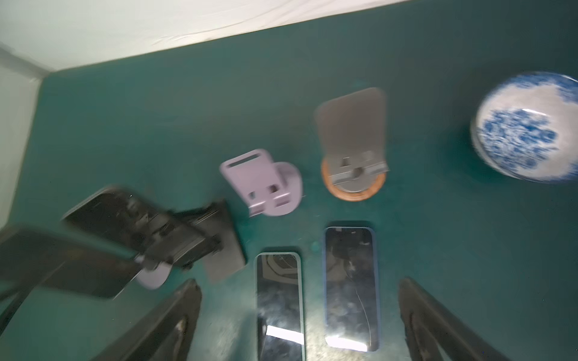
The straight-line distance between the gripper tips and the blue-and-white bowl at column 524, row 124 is 352 mm.
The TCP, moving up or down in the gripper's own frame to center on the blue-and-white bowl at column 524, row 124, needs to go 25 mm up.
